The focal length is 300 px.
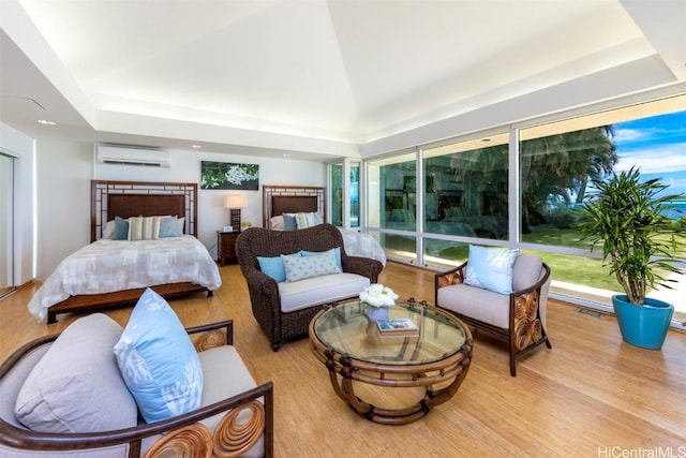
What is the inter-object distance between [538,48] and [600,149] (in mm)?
1398

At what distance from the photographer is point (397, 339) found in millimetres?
1862

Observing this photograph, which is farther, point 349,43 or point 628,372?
point 349,43

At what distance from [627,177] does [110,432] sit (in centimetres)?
401

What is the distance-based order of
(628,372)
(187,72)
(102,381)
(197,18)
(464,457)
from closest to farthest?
(102,381), (464,457), (628,372), (197,18), (187,72)

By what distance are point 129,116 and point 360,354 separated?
4.96 m

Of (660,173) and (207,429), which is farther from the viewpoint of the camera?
(660,173)

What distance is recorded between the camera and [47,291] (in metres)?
3.15

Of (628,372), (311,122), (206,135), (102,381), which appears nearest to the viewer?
(102,381)

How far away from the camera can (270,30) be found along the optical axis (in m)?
3.96

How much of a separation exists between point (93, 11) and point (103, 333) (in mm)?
3255

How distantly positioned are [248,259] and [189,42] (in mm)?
2968

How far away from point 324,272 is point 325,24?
11.3ft

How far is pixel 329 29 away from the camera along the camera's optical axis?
4203 millimetres

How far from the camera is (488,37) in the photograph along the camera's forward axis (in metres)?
3.45

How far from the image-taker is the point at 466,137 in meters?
4.80

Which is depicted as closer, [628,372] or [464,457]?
[464,457]

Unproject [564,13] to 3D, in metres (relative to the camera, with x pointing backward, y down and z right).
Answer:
(-2.90, -2.11, 2.17)

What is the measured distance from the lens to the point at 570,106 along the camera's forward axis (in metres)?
3.45

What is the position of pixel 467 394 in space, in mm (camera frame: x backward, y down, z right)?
(-2002, 1116, 844)

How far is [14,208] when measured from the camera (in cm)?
457

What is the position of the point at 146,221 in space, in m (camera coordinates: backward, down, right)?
(-4.92, -0.12, -3.27)

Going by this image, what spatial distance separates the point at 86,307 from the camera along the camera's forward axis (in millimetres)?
3410
